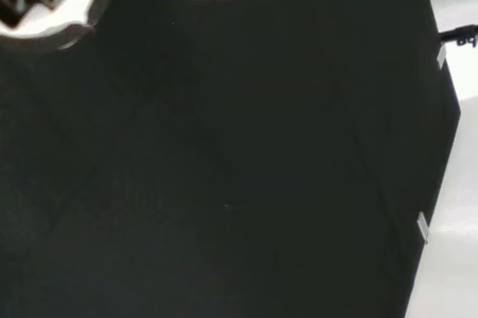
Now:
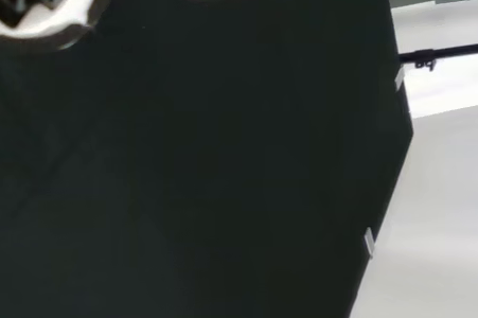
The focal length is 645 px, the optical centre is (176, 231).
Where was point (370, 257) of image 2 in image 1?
[425, 242]
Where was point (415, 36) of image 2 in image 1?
[456, 14]
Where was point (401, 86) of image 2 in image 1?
[443, 65]
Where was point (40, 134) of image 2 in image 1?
[76, 137]
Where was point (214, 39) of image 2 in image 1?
[245, 30]
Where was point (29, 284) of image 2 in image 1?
[75, 288]
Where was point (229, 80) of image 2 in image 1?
[263, 70]
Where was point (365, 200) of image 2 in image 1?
[415, 185]
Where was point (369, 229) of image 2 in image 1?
[421, 214]
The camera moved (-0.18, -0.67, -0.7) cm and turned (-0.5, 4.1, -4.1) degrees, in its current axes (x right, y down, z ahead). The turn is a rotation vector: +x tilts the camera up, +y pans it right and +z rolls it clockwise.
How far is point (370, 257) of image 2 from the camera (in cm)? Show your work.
Same point in image 1: (425, 242)
Lens distortion: small
Corrected for the turn = (425, 242) rotated by (0.5, -4.1, 4.1) degrees = (372, 252)
Parallax in y = 252 - 257 = -5 px, too small to triangulate
Depth ~ 89.0 cm
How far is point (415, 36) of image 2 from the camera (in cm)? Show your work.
Same point in image 1: (456, 14)
Lens distortion: small
Corrected for the turn = (456, 14) rotated by (0.5, -4.1, 4.1) degrees = (418, 32)
Parallax in y = 32 - 36 = -4 px, too small to triangulate
Depth ~ 128.5 cm
